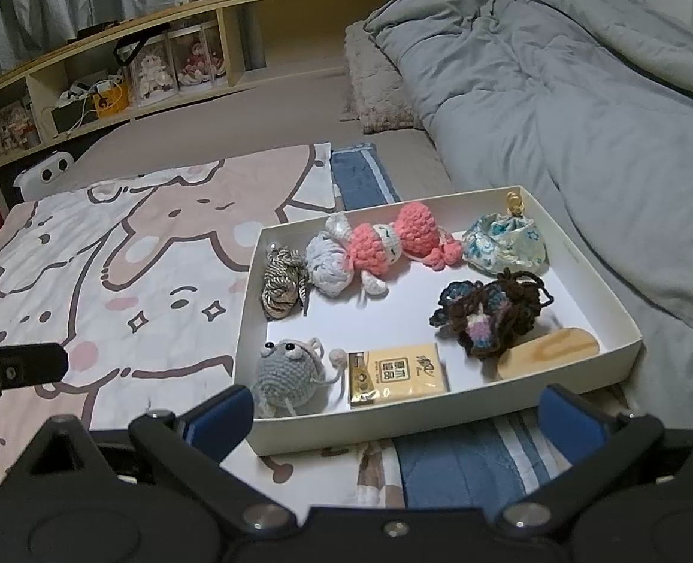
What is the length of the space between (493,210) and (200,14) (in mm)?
1125

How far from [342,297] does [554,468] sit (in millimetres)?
266

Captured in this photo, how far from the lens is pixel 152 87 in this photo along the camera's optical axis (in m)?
1.253

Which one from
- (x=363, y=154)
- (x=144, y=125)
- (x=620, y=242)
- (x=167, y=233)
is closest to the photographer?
(x=620, y=242)

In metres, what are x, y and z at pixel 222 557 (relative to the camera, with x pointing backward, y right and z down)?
(-0.048, -0.017, 0.035)

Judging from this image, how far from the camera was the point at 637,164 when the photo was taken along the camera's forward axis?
35.7 centimetres

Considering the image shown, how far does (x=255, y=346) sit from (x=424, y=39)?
0.706 metres

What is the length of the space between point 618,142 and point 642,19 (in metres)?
0.521

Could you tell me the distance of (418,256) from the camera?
48.6 cm

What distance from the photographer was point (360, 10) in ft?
4.239

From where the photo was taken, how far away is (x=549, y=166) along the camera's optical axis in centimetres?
46.5

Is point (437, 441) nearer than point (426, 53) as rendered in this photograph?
Yes

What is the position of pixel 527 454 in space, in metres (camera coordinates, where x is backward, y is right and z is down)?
(-0.294, 0.132, 0.130)

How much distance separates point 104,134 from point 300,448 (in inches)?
54.15

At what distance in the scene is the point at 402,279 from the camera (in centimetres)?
46.8

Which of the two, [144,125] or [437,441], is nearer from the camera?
[437,441]

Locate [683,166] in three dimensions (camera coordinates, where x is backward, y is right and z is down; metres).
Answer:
(-0.324, 0.318, -0.112)

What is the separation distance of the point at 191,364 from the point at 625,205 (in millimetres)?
440

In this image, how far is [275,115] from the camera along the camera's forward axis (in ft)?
3.387

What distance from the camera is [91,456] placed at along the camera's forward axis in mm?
68

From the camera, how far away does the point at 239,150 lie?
88.9 cm

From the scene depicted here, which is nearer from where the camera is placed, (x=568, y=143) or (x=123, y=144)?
(x=568, y=143)

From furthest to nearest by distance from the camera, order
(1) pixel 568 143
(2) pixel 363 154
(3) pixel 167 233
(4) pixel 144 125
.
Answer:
(4) pixel 144 125 > (2) pixel 363 154 > (3) pixel 167 233 > (1) pixel 568 143
